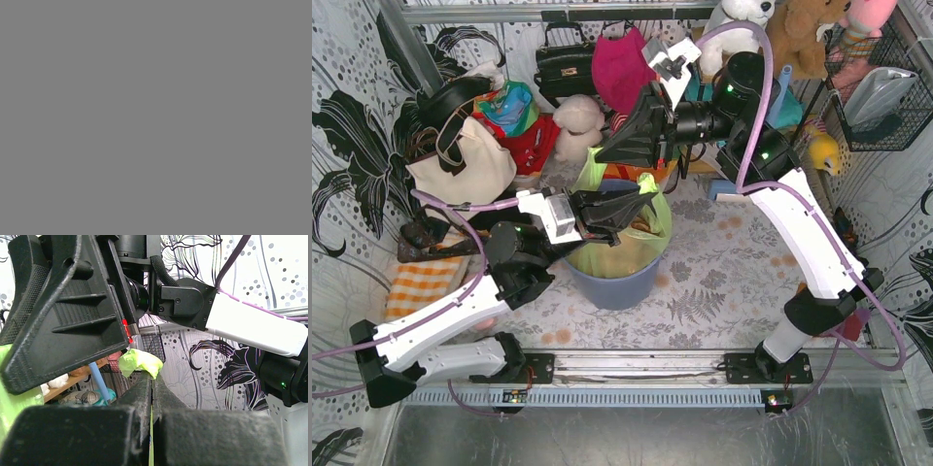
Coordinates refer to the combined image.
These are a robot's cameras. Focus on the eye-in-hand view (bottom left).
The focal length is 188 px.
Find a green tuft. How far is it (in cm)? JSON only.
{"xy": [140, 362], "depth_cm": 13.1}
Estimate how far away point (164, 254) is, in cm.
69.1
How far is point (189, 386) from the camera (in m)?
0.84
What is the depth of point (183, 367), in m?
0.82
